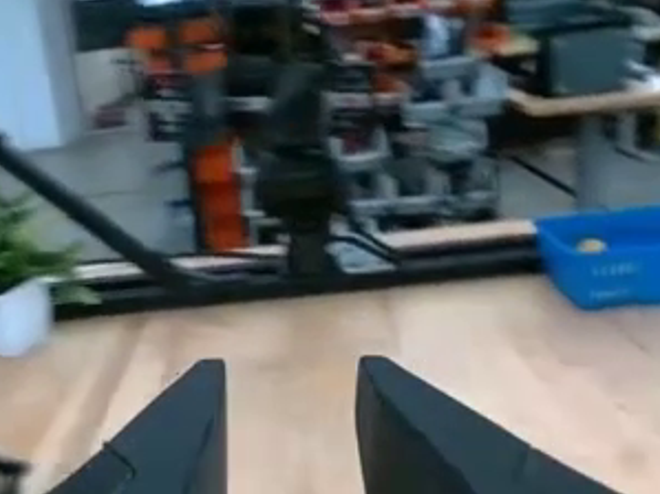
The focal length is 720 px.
Which lies at a shorter distance from the camera: the spot at pixel [588, 184] or the spot at pixel [171, 294]?
the spot at pixel [171, 294]
Distance from camera to the spot at pixel [263, 384]: does it exceed 0.2 metres?
yes
Camera-to-spot at pixel [455, 197] range? Round it.
about 2.42 metres
Which has the larger depth value, the spot at pixel [504, 457] or the spot at pixel [14, 16]?
the spot at pixel [14, 16]
Please determine how far apart the spot at pixel [588, 184] and the spot at pixel [263, 384] are. Round it.
about 2.47 metres
